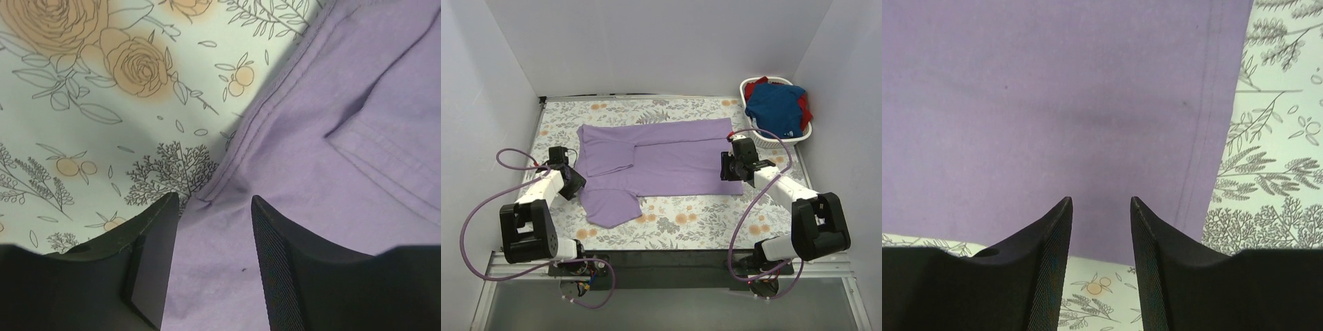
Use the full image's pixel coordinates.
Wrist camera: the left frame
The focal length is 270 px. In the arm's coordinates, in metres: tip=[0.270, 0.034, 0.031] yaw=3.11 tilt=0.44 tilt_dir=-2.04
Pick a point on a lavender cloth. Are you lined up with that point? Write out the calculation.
Lavender cloth: pixel (345, 103)
Going straight down, the gripper lands at: (207, 184)
Gap right in the picture ~ 0.080 m
Gap up in the picture ~ 0.047 m
Picture right, in the arm's axes = (cos(yaw), sin(yaw)) = (cos(3.11), sin(3.11)) = (-1.000, 0.032)
Picture up, in the arm's axes = (-sin(yaw), cos(yaw)) = (-0.032, -1.000)
Move = gap right * picture right + gap up * picture up = 0.080 * (-1.000, 0.032) + 0.047 * (-0.032, -1.000) = (-0.082, -0.044) m
New position = tip + move = (0.270, 0.034) + (-0.082, -0.044) = (0.188, -0.010) m
Length of the move = sqrt((-0.082)**2 + (-0.044)**2) = 0.093 m
Lined up (within 0.02 m)? 0.093 >= 0.02, so no
